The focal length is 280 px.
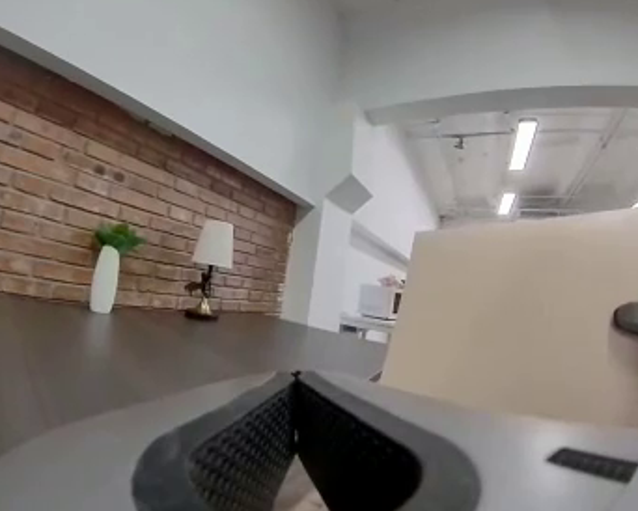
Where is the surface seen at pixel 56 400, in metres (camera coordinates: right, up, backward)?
(-0.320, -0.191, -0.250)

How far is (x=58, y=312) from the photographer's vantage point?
584mm

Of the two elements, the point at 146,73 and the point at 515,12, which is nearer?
the point at 146,73

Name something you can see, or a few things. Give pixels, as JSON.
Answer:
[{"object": "board", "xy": [528, 310]}]

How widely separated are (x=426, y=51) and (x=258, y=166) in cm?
146.8

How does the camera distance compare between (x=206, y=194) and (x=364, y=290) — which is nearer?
(x=206, y=194)

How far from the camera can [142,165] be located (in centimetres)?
90.1

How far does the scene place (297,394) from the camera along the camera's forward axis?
0.106 meters

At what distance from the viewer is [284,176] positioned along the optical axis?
144.9cm

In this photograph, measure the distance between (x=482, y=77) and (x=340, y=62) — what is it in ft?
3.533

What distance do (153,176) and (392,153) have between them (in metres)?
2.862

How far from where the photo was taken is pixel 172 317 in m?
0.930

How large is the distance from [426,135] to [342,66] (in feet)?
6.861

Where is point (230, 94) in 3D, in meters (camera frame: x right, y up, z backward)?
(-0.381, 0.704, -1.071)

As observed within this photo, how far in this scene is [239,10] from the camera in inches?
40.78

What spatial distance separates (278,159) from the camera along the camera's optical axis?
139.6 cm

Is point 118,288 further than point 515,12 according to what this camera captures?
No

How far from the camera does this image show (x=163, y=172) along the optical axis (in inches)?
38.59
